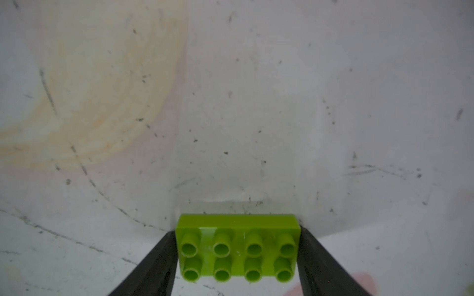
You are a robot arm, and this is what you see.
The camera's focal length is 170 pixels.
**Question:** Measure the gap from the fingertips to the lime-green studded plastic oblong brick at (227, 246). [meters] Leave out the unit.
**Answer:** 0.014

